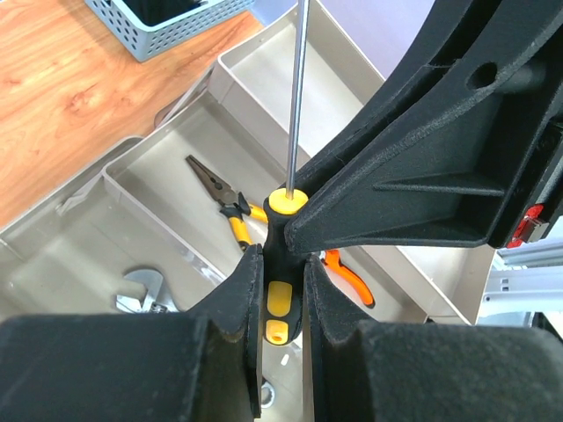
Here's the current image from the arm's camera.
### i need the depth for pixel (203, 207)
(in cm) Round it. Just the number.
37

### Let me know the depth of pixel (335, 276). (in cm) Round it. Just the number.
42

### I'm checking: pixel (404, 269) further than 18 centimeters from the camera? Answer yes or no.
yes

